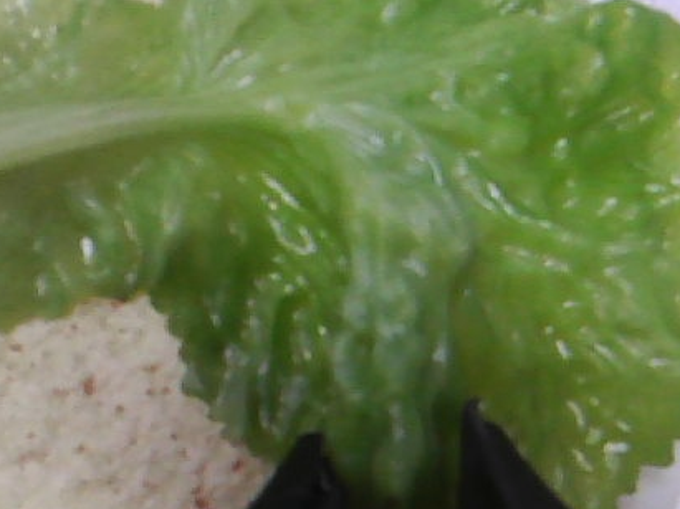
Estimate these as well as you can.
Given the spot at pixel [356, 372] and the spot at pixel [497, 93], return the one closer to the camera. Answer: the spot at pixel [356, 372]
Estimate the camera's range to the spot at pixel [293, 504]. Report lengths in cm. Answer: approximately 9.0 centimetres
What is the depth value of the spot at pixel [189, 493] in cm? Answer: approximately 12.6 centimetres
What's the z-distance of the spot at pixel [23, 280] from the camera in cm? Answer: approximately 12.7 centimetres
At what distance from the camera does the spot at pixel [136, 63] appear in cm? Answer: approximately 12.5 centimetres
